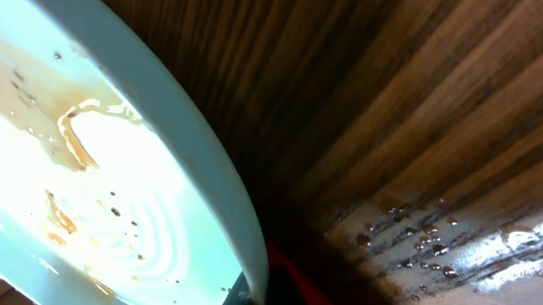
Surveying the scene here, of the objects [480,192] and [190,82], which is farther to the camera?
[190,82]

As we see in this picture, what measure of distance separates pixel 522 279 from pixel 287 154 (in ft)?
0.204

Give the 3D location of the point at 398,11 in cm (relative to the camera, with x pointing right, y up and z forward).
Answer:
(2.4, 2.7, 6.2)

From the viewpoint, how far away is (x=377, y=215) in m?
0.085

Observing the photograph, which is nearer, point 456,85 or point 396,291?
point 456,85

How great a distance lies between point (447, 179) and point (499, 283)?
2.8cm

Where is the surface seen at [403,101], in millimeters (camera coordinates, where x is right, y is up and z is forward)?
(28, 11, 68)

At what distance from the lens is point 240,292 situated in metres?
0.071

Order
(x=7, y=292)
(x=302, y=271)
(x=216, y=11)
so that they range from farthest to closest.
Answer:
(x=7, y=292) → (x=302, y=271) → (x=216, y=11)

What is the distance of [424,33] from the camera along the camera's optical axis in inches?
2.38

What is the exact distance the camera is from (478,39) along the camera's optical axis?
0.184ft

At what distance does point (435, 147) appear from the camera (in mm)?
69

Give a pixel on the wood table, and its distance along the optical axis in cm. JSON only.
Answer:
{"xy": [447, 241], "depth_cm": 7.6}

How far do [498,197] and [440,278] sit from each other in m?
0.029

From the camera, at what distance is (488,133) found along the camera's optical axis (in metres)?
0.061

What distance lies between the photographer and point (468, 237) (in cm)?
7.3

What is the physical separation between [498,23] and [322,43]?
0.033 meters

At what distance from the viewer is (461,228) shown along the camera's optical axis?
7.3 centimetres
